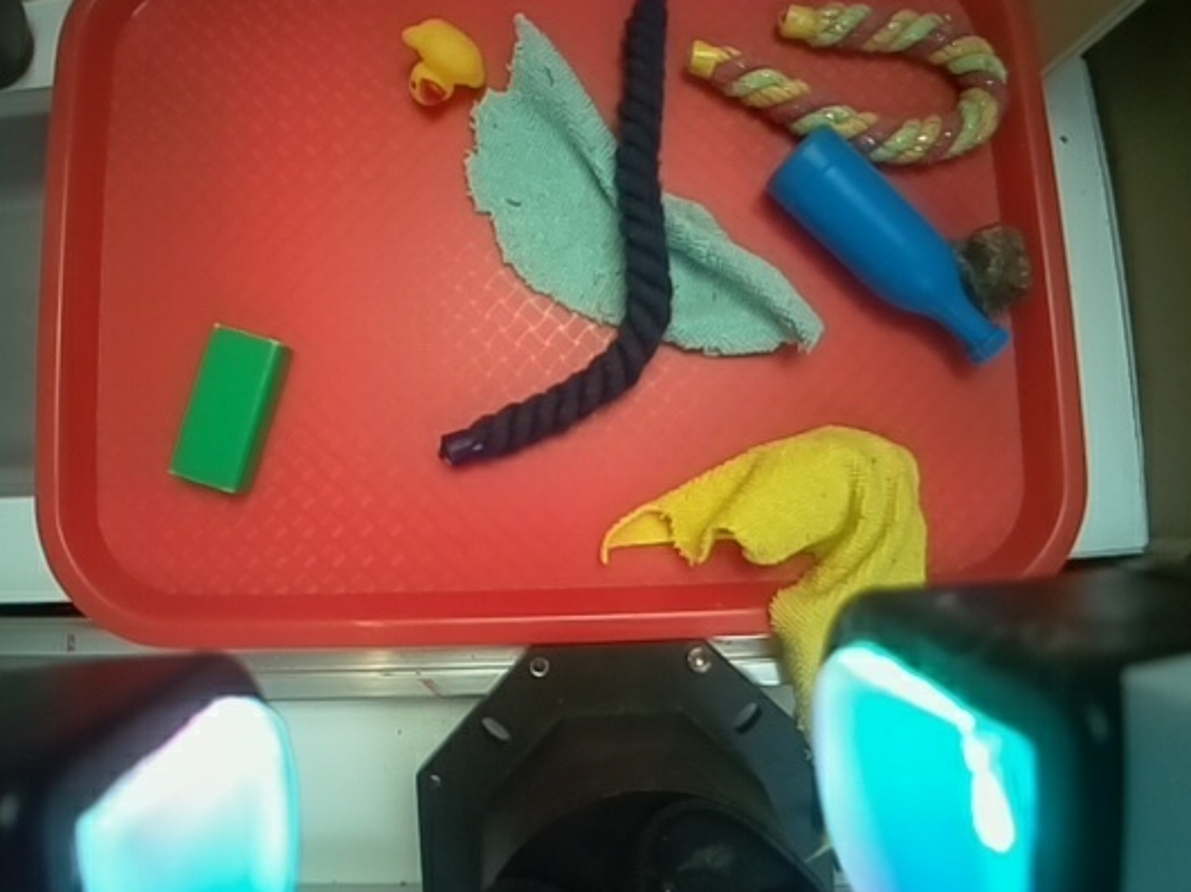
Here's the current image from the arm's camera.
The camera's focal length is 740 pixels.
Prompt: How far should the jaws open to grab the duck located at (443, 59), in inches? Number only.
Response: 1.2

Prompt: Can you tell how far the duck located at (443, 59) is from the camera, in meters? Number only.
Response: 0.312

